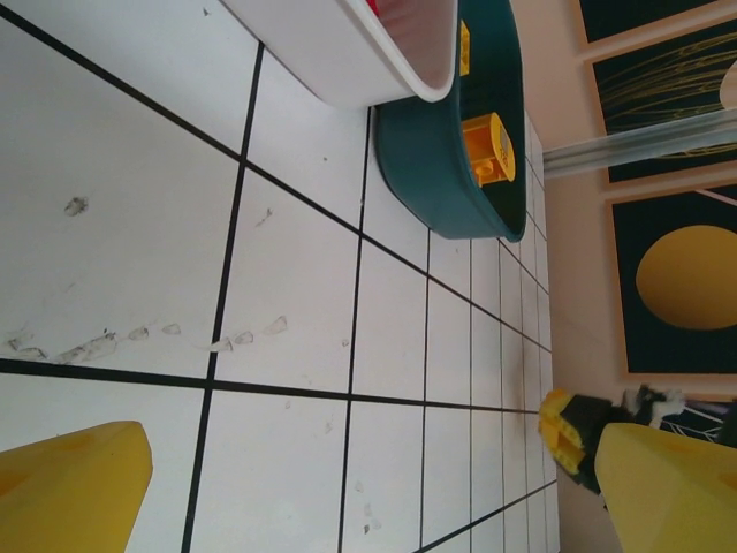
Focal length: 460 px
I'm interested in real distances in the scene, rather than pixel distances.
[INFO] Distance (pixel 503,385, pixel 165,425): 16.8in
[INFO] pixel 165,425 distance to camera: 6.4in
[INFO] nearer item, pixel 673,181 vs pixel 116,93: pixel 116,93
